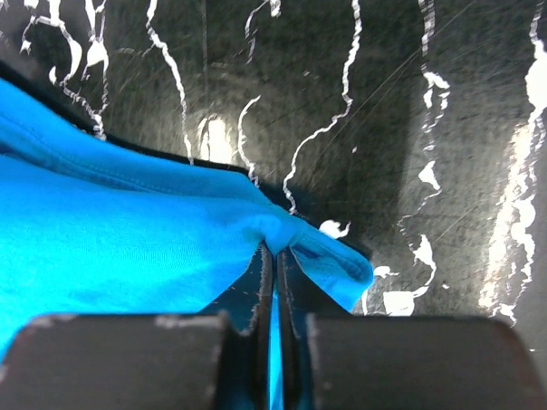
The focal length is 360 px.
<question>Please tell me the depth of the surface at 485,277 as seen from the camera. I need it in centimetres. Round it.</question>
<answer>15 centimetres</answer>
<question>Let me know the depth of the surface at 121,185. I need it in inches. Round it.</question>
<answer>6 inches</answer>
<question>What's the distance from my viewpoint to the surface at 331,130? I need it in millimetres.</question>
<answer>142 millimetres</answer>
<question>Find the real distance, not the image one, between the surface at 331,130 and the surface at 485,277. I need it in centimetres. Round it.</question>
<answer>9 centimetres</answer>
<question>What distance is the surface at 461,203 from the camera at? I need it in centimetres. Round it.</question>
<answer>14 centimetres</answer>
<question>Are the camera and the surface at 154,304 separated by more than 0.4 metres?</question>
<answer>no</answer>
